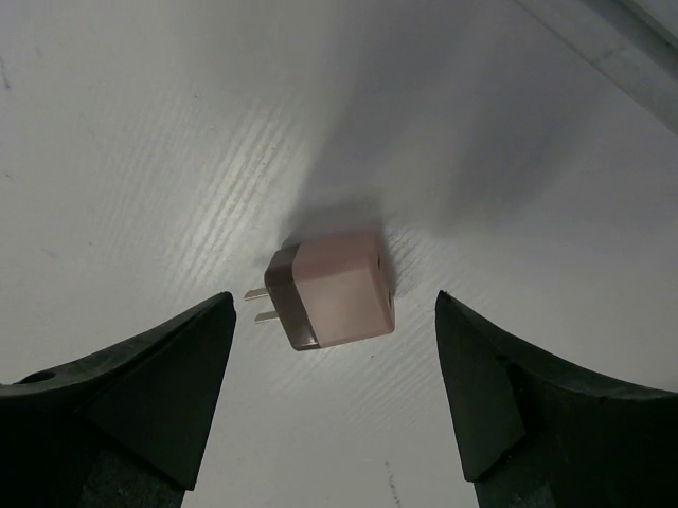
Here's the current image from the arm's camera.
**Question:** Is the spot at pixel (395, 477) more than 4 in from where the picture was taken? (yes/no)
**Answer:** Yes

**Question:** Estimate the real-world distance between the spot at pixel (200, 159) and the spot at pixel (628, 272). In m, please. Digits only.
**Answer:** 0.190

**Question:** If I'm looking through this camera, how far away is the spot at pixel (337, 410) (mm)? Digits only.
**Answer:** 233

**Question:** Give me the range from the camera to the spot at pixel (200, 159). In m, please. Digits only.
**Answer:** 0.175

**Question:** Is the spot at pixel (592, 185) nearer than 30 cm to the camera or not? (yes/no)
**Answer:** Yes

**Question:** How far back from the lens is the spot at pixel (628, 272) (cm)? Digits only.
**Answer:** 17.9

